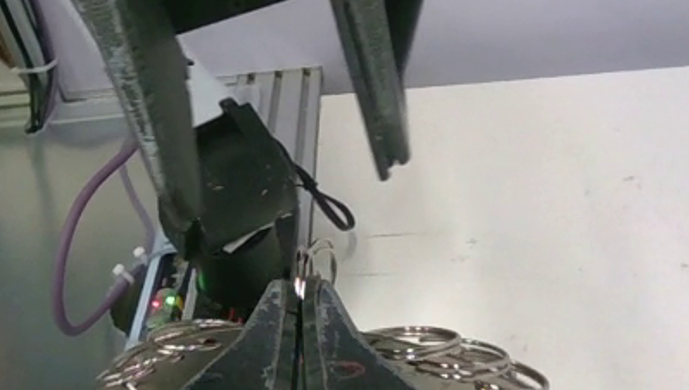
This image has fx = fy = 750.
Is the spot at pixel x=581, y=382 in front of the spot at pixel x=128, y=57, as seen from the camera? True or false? False.
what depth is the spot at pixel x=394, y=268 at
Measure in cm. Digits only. 56.0
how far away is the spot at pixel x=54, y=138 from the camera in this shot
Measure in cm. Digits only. 75.9
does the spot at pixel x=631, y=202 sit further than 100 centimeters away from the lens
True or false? False.
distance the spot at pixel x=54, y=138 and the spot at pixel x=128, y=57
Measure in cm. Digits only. 64.4
